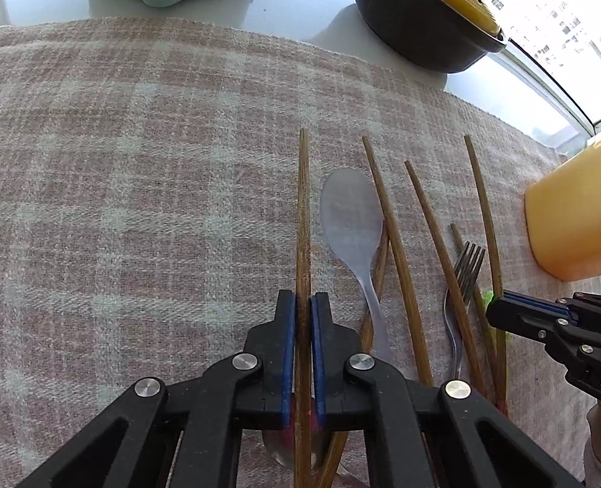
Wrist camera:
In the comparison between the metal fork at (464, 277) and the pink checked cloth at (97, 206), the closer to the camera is the pink checked cloth.
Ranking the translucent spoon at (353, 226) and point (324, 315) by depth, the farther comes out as the translucent spoon at (353, 226).
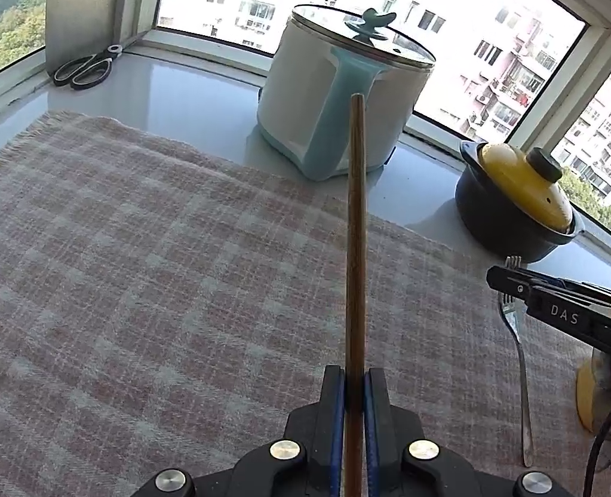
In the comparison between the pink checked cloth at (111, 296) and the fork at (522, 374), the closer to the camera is the pink checked cloth.
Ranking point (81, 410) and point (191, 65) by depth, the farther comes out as point (191, 65).
